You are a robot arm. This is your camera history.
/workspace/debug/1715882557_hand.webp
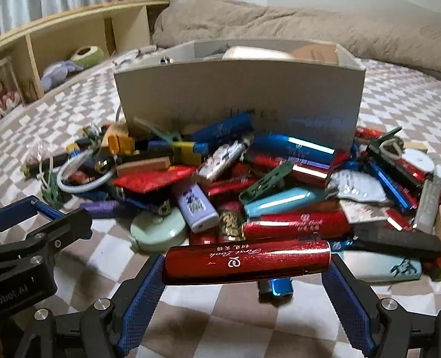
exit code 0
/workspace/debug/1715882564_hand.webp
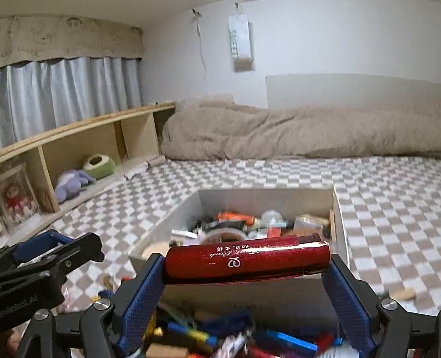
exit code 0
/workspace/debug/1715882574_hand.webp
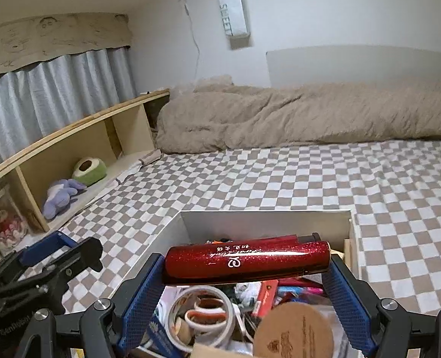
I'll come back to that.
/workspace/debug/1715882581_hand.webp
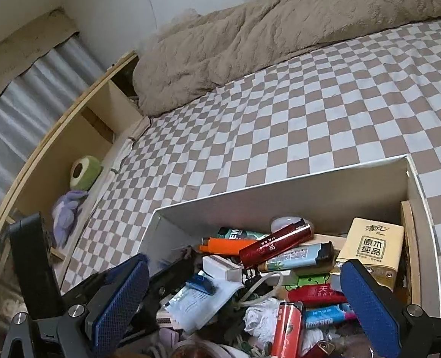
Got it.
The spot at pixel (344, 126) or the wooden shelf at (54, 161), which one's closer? the spot at pixel (344, 126)
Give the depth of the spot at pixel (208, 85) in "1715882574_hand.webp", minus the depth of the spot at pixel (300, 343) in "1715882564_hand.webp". 90.1 centimeters
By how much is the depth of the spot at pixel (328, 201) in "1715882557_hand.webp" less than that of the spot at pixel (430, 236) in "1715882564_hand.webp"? 16.7 centimeters
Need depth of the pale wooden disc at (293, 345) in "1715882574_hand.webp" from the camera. 17.1 centimeters
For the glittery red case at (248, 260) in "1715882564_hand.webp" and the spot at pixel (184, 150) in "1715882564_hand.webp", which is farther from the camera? the spot at pixel (184, 150) in "1715882564_hand.webp"
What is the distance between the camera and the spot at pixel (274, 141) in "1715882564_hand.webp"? 108.3 centimeters
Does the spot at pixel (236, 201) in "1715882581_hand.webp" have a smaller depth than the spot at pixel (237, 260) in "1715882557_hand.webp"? no
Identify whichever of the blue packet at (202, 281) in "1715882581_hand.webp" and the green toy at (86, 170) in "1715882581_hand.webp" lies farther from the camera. the green toy
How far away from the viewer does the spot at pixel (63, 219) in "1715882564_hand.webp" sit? 68.6 centimeters
